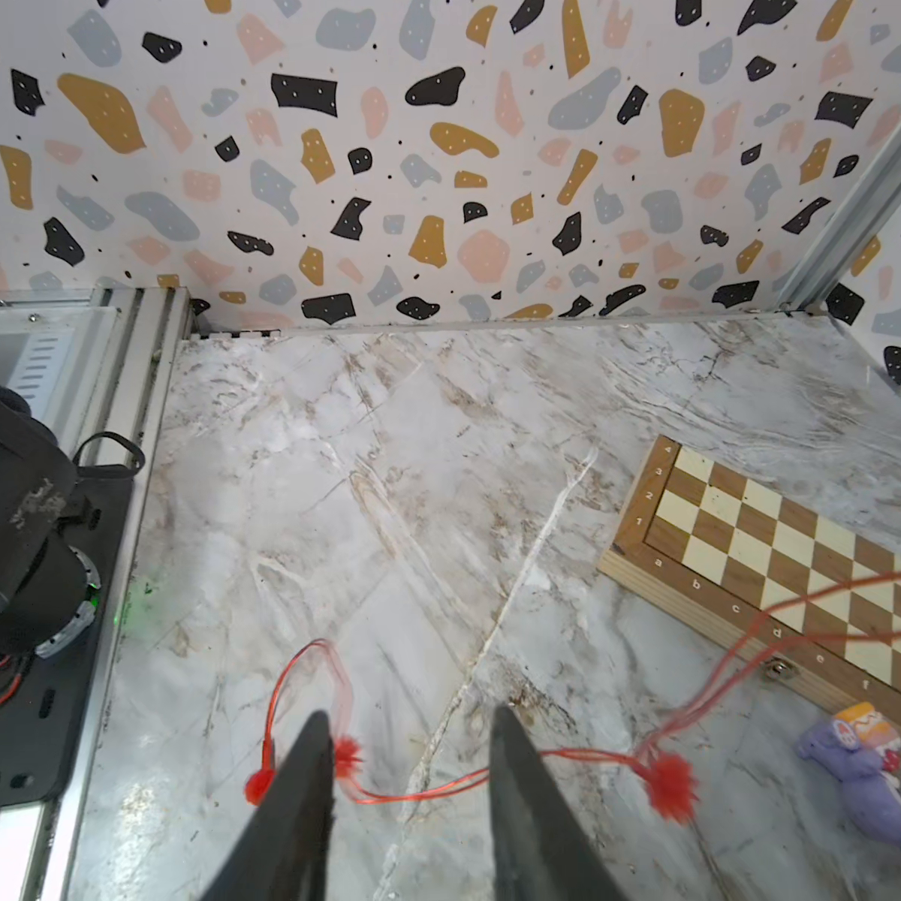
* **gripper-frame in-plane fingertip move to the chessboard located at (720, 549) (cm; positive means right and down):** (21.0, 12.6)
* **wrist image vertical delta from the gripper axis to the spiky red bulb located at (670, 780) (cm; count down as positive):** 20.2
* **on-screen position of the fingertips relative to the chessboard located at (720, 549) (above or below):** below
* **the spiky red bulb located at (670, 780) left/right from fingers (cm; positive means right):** 14.8
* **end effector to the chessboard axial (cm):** 22.2
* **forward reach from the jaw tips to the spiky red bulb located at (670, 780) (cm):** 11.9
